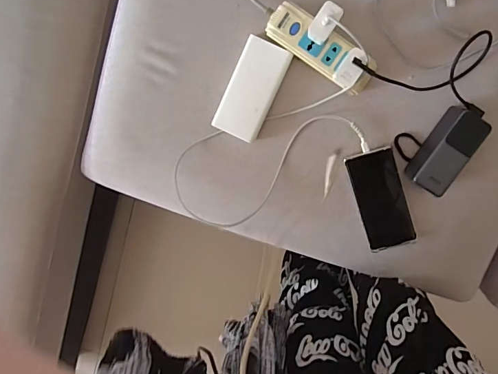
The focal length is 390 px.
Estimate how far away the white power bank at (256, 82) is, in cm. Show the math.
Edges: (273, 43), (231, 135)
Actual size ≈ 15.7 cm
Size in the image = √((273 - 231)² + (135 - 43)²) = 101 px
Distance from the camera = focal length × actual size / size in the image = 390 × 15.7 / 101 = 60.6 cm
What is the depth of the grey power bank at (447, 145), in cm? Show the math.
Edges: (478, 108), (419, 187)
Actual size ≈ 14.7 cm
Size in the image = √((478 - 419)² + (187 - 108)²) = 99 px
Distance from the camera = focal length × actual size / size in the image = 390 × 14.7 / 99 = 57.9 cm
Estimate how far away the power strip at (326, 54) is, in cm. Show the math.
Edges: (270, 14), (368, 80)
Actual size ≈ 17.6 cm
Size in the image = √((368 - 270)² + (80 - 14)²) = 118 px
Distance from the camera = focal length × actual size / size in the image = 390 × 17.6 / 118 = 58.2 cm
